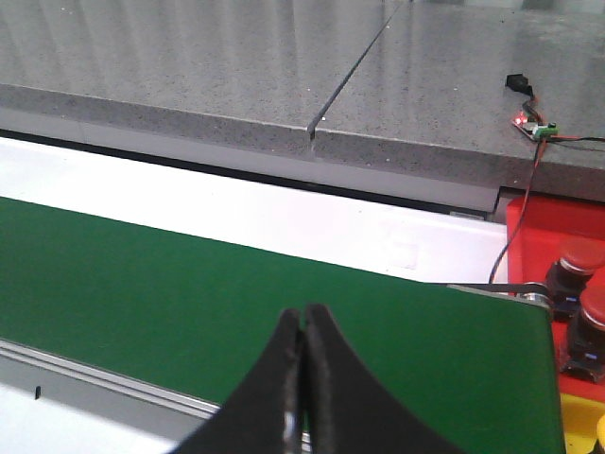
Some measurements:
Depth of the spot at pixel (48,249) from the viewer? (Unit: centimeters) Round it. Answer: 43cm
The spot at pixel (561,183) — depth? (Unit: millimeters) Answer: 491mm
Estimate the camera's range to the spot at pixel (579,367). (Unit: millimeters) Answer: 375mm
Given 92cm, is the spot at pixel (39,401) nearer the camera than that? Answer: yes
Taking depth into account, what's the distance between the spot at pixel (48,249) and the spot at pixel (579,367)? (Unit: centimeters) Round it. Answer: 47cm
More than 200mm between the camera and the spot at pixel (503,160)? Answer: yes
